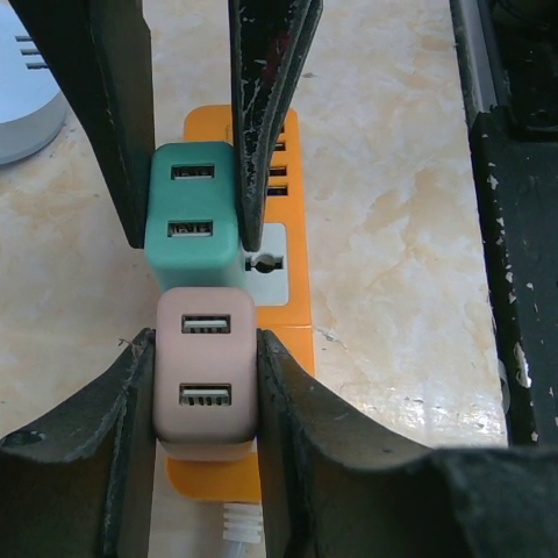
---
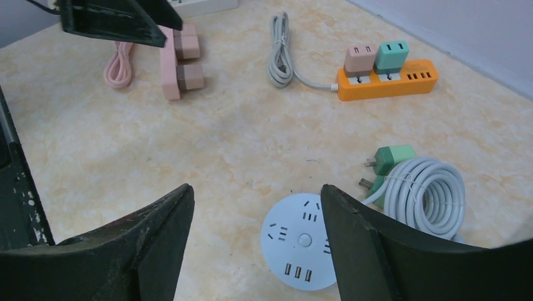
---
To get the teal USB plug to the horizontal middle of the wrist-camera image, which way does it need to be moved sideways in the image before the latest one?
right
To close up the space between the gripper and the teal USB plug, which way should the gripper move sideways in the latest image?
right
